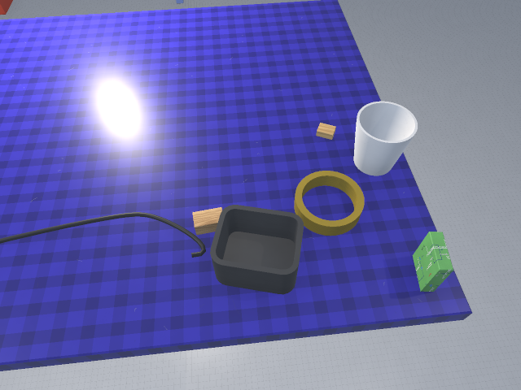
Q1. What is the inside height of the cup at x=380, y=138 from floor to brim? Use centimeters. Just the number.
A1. 8.0

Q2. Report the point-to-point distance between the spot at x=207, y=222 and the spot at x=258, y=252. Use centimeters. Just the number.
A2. 7.9

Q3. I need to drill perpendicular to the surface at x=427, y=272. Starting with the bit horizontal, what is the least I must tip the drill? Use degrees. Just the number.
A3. 0

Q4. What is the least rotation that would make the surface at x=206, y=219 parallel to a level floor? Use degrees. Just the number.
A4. 1

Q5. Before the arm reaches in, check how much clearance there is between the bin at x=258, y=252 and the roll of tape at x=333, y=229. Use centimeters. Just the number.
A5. 2.4

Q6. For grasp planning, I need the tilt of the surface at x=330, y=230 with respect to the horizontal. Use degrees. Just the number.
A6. 89

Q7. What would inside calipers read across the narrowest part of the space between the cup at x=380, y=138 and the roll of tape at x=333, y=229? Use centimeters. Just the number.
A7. 3.6

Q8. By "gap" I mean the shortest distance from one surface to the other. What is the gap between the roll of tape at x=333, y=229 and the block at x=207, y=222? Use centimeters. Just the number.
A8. 10.0

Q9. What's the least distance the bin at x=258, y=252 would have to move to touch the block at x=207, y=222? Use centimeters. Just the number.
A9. 0.4

